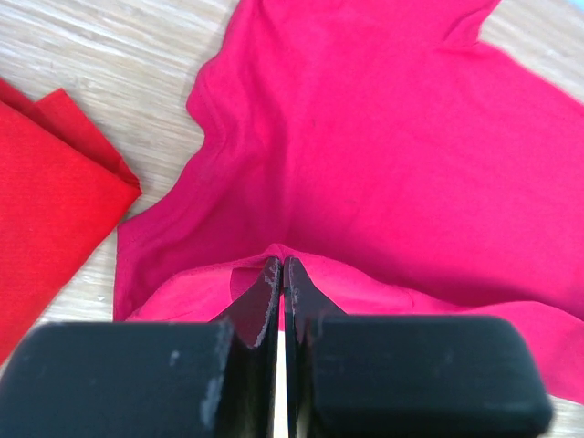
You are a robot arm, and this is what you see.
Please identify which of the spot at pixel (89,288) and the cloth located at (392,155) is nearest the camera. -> The spot at pixel (89,288).
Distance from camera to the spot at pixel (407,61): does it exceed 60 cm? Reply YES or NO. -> NO.
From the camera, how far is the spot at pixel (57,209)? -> 23.4 cm.
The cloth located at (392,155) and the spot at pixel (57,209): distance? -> 27.6 cm.
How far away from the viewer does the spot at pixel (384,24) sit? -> 31.6 cm.
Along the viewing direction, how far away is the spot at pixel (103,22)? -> 25.5 cm.
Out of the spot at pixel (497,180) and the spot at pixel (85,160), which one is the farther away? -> The spot at pixel (497,180).
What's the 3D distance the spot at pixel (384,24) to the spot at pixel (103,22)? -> 22.9 cm.
